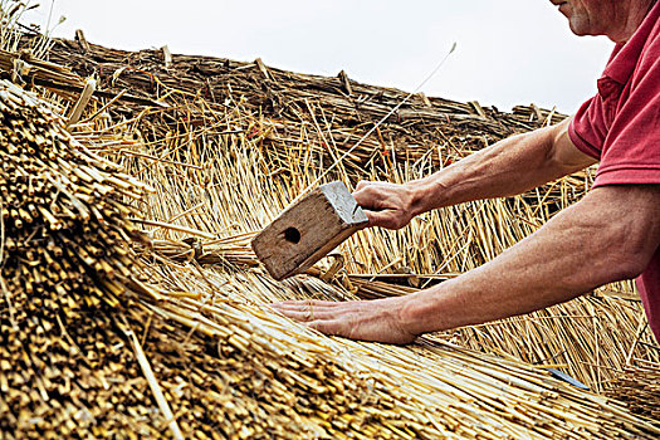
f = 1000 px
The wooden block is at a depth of 4.4 ft.
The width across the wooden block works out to 0.3 ft.
